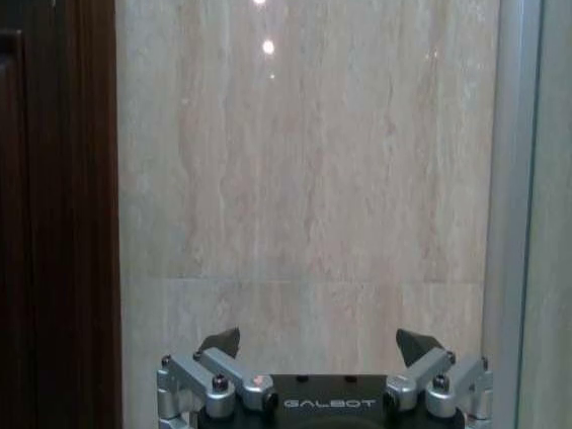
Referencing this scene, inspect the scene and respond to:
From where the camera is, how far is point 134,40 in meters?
0.433

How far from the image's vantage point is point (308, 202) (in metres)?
0.443

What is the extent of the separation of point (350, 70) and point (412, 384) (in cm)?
37.1

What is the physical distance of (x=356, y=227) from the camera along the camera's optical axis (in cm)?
44.5

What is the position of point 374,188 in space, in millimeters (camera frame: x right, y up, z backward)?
(121, 27, -444)

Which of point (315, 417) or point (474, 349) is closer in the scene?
point (315, 417)

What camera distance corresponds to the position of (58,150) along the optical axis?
1.757 ft

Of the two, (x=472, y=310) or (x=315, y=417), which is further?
(x=472, y=310)

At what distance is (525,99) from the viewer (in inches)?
15.92

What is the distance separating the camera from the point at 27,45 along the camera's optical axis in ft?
1.740

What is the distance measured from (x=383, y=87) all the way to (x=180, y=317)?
0.362 meters

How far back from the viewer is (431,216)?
445mm

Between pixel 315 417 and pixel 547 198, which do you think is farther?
pixel 547 198

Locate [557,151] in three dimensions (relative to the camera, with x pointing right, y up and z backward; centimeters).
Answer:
(37.8, 6.6, -43.3)

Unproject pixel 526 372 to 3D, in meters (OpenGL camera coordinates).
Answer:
(0.334, -0.164, -0.424)

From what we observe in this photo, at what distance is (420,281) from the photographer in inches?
17.62

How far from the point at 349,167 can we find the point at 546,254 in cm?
29.4

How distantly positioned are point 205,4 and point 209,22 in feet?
0.059

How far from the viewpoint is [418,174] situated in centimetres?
44.4

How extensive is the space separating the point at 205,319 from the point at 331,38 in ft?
1.085

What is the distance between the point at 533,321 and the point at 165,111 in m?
0.545
